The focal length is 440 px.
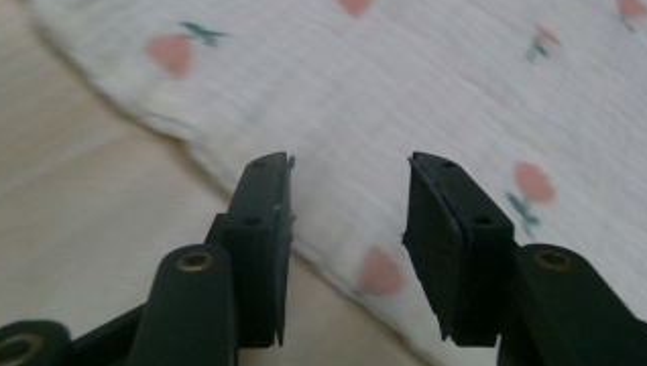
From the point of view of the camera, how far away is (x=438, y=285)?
86 millimetres

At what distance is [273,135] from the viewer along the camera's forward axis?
0.144 m

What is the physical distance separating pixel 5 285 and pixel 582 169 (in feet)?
0.651

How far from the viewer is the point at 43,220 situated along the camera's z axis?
113 mm

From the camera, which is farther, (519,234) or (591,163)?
(591,163)

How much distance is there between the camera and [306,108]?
15.2 centimetres

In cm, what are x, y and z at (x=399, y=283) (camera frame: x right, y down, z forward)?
(2.3, 3.0, 13.6)

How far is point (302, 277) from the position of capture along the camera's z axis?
0.128 meters

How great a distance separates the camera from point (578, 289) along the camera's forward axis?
6.5 cm

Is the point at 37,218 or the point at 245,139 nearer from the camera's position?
the point at 37,218

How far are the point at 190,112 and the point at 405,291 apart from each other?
0.286ft

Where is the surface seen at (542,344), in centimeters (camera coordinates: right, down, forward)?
(2.9, 2.2, 6.2)

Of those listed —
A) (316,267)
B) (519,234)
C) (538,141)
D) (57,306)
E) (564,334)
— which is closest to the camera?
(564,334)

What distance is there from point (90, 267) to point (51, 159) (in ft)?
0.109

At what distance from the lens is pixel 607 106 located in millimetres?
201

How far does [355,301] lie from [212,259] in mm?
70

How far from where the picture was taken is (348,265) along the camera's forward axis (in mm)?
134

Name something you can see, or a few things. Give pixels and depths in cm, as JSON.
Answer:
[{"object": "cloth", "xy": [489, 49], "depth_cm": 19.4}]
